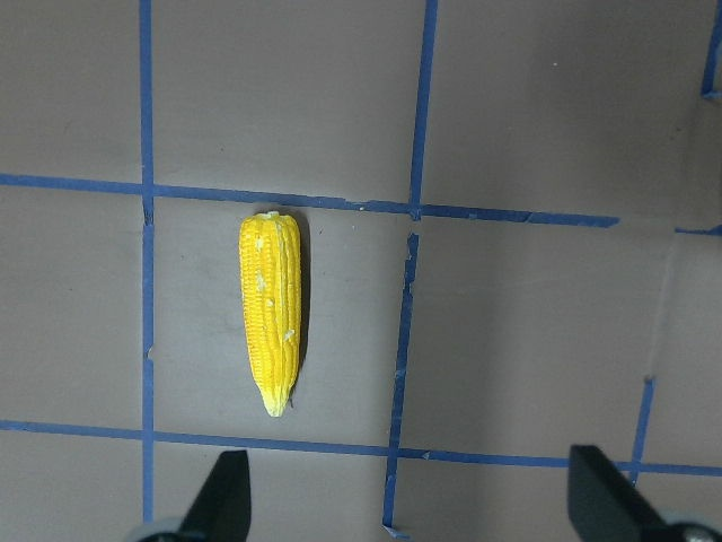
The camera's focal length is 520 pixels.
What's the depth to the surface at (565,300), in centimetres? 48.4
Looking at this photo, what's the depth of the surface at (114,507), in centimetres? 52.4
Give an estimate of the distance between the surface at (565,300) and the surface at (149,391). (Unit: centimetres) 40.3
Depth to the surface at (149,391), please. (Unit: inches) 19.7
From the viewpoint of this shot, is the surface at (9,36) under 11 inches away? no
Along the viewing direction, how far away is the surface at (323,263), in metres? 0.477
